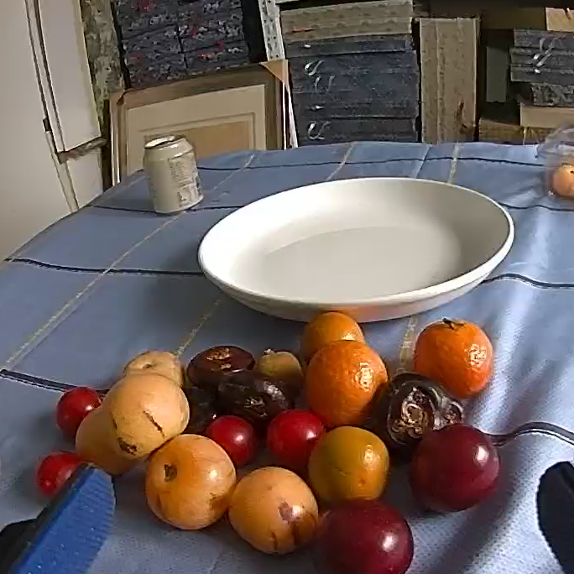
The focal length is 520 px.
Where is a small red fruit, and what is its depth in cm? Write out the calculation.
Location: (236, 436)
Opposite edges: (217, 418), (253, 456)
Span in pixels = sqrt((253 - 217)**2 + (456 - 418)**2) = 52 px
True span ~ 2.6 cm
Distance = focal length * true span / span in pixels = 520 * 2.6 / 52 = 26.0 cm
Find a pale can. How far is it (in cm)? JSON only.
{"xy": [170, 159], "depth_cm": 57.0}
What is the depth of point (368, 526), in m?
0.186
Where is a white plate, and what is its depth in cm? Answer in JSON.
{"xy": [366, 247], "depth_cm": 44.9}
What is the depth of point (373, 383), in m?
0.256
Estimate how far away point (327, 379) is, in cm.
25.7
